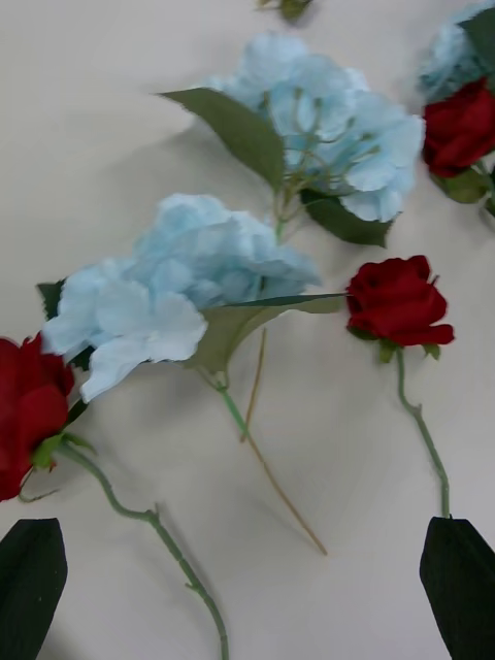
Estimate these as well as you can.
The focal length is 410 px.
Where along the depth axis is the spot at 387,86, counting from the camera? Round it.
41 cm
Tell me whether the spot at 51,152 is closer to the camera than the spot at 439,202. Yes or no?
Yes
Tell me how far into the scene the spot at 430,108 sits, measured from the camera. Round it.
39 cm
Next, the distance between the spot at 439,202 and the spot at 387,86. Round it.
13 cm
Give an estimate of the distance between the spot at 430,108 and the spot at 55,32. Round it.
33 cm
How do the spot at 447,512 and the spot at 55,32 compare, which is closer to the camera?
The spot at 55,32
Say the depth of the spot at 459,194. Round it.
42 cm
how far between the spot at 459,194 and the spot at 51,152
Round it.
39 cm
